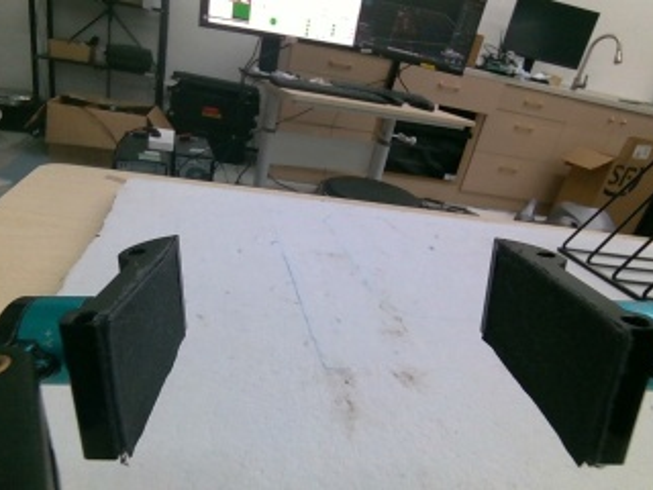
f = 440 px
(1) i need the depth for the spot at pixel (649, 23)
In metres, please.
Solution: around 3.38 m
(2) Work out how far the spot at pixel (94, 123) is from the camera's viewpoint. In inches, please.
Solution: around 88 in
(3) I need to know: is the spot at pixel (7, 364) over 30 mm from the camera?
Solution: yes
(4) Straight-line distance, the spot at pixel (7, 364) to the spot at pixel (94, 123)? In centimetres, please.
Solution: around 257 cm
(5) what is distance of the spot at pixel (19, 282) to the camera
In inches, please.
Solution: around 10 in
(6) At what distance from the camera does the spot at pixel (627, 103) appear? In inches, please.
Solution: around 125 in
